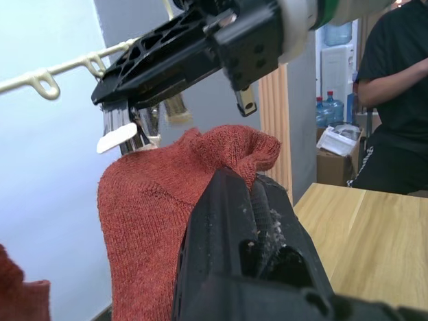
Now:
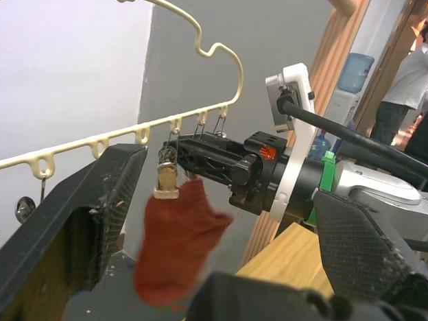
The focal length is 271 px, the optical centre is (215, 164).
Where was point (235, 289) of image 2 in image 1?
on the gripper
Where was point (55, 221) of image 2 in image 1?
on the gripper
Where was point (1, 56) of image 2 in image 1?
out of view
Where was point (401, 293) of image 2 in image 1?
on the gripper
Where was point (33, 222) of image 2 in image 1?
on the gripper
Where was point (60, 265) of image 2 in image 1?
on the gripper
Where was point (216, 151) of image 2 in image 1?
moved
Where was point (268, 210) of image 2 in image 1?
moved
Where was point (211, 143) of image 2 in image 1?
moved
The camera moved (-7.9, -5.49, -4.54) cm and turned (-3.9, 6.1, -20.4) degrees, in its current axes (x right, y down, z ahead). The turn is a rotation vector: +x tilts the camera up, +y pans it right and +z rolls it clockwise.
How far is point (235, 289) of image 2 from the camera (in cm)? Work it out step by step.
Same point in image 1: it moves with the camera, so can't triangulate
Depth ≈ 5.2 cm
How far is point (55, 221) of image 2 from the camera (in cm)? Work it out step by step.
Same point in image 1: it moves with the camera, so can't triangulate
Depth ≈ 6.0 cm
